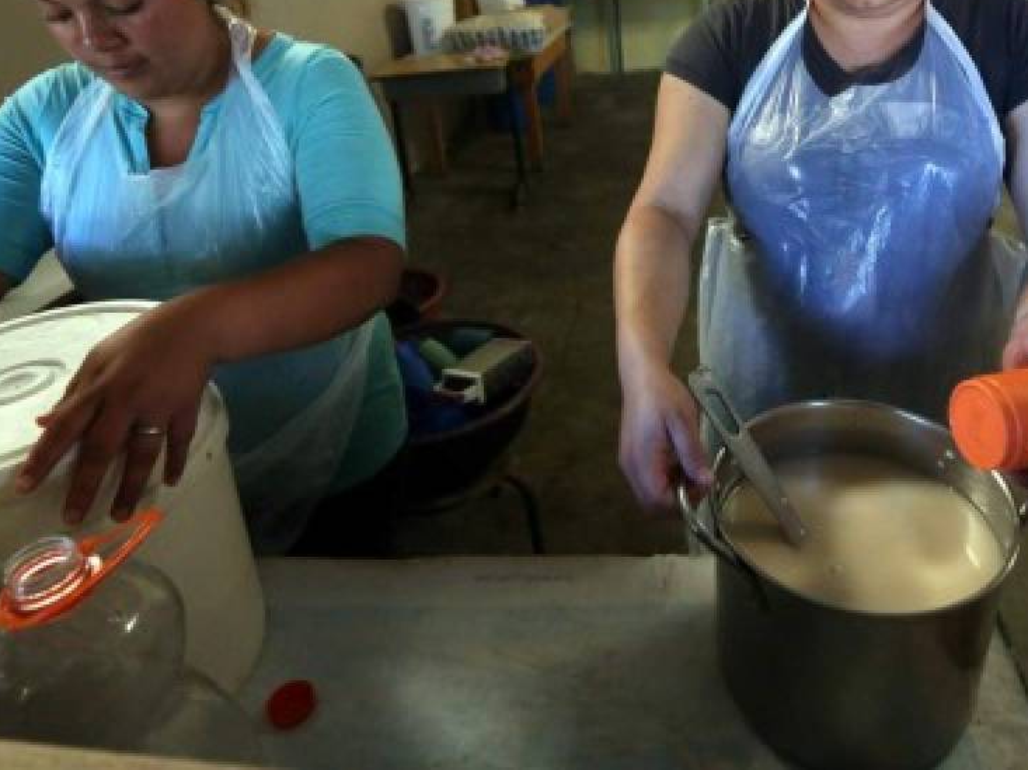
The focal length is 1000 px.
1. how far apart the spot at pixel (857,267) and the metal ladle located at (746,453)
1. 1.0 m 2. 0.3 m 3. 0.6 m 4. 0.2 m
3
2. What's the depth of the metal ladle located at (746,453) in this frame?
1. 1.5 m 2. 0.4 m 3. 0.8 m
3
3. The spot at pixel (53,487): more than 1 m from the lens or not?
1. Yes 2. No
2
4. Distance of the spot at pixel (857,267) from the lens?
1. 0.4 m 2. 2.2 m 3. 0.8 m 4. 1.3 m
4
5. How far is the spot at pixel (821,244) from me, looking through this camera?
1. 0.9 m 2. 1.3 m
2
